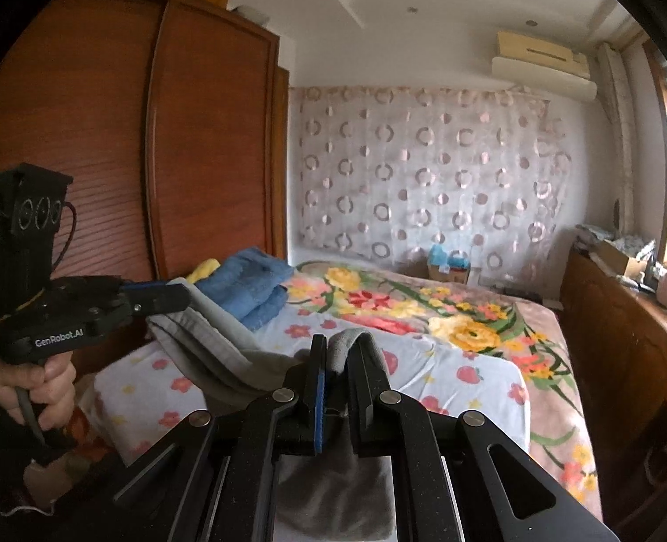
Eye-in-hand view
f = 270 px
Need to know how much deeper the spot at column 488, row 154 is than the spot at column 252, row 248. In cm, please. Number only.
95
Calculate the distance from the spot at column 432, row 115 to the spot at column 240, row 170. In cm, please. Number only.
146
I'm wondering how far the spot at column 486, row 181 is from the spot at column 501, row 367. In cm, please. Number only.
172
In terms of depth, which comes first from the camera: the spot at column 432, row 115 or the spot at column 240, row 170?
spot at column 240, row 170
